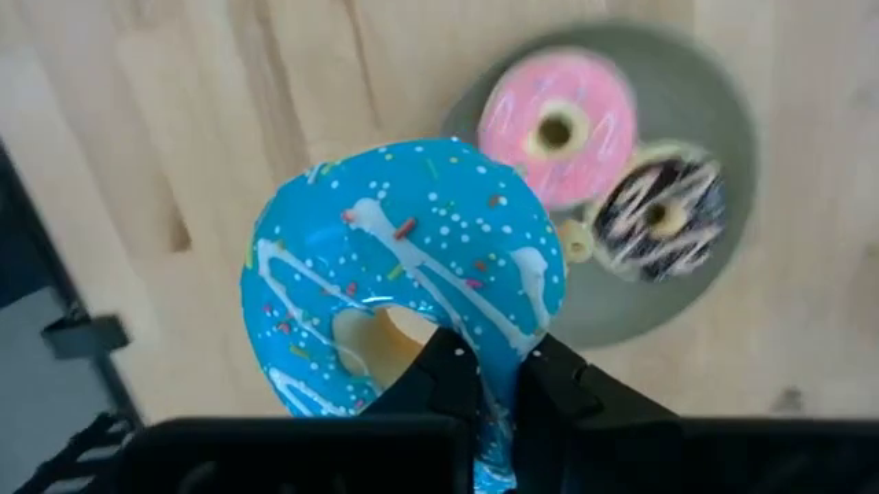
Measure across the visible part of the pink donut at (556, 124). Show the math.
Physical span ≈ 8.4 cm
Edges: (507, 73), (621, 172)
Apparent span = √((621 − 507)² + (172 − 73)²) = 151 px
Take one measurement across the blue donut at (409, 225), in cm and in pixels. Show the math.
Physical span ≈ 6.5 cm
Edges: (248, 257), (544, 334)
Apparent span = √((544 − 248)² + (334 − 257)²) = 306 px
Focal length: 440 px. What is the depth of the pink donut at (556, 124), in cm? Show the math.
Distance from the camera = focal length × physical span / apparent span = 440 × 8.4 / 151 = 24.5 cm
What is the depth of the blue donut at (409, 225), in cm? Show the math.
Distance from the camera = focal length × physical span / apparent span = 440 × 6.5 / 306 = 9.3 cm
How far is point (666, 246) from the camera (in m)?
0.276
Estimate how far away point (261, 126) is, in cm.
27.3
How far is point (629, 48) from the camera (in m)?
0.256
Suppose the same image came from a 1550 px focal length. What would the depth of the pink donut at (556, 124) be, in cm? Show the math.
Distance from the camera = focal length × physical span / apparent span = 1550 × 8.4 / 151 = 86.2 cm
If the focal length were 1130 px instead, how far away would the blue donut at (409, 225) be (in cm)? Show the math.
Distance from the camera = focal length × physical span / apparent span = 1130 × 6.5 / 306 = 24.0 cm
